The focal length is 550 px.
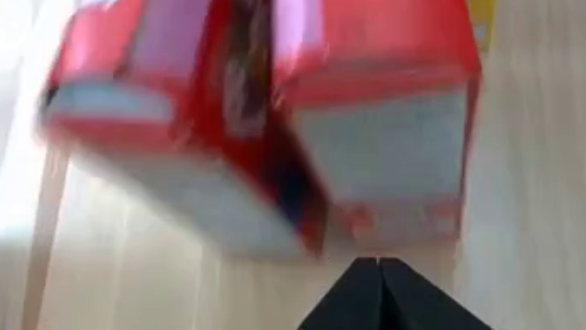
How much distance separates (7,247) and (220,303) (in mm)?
155

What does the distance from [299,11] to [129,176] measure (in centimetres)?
6.3

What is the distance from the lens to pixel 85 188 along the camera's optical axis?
0.314m

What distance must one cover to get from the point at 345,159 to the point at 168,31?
5.3 centimetres

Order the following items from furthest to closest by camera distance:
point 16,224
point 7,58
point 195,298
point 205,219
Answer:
point 7,58
point 16,224
point 195,298
point 205,219

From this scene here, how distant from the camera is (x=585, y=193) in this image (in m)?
0.200

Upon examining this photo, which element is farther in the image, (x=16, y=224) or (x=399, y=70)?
(x=16, y=224)

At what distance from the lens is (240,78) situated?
0.433 feet

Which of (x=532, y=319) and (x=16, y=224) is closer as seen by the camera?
(x=532, y=319)

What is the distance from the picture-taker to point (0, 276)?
1.003 feet

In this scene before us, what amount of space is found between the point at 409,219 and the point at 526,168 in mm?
61

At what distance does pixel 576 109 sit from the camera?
214mm

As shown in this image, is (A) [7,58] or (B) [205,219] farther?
(A) [7,58]

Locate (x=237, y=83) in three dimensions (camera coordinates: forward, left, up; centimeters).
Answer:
(13.1, 1.3, 1.9)

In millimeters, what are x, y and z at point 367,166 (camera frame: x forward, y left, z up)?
(144, -20, -1)

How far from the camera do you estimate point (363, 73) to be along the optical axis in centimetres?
10.6

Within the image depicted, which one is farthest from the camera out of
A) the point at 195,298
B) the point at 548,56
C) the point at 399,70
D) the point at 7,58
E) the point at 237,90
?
the point at 7,58

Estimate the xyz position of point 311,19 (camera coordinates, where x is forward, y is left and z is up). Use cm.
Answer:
(10.8, -0.4, 2.8)

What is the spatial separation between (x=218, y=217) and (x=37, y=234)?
182 mm

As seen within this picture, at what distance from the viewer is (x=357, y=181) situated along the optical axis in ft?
0.506

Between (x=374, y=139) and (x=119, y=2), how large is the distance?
0.062m

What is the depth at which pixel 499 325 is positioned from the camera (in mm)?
190

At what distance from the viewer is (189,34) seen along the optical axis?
11.4cm
